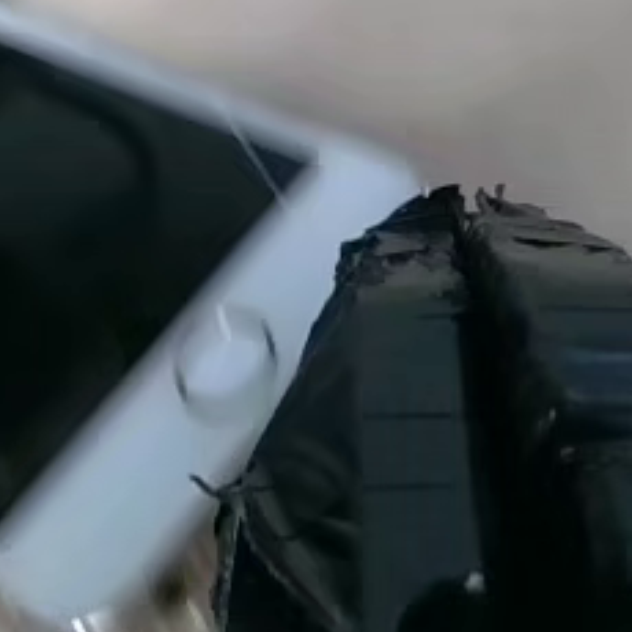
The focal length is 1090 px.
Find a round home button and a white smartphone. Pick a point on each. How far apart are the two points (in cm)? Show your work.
Round home button: at (226, 364), depth ~ 10.6 cm
White smartphone: at (122, 328), depth ~ 11.2 cm
Gap in the image plane ~ 1.2 cm
Depth gap = 11.2 - 10.6 = 0.6 cm
Total distance = sqrt(gap in the image plane**2 + depth gap**2) = sqrt(1.2**2 + 0.6**2) = 1.3 cm
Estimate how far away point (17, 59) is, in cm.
14.4
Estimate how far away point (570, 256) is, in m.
0.08
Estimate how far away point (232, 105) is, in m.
0.13
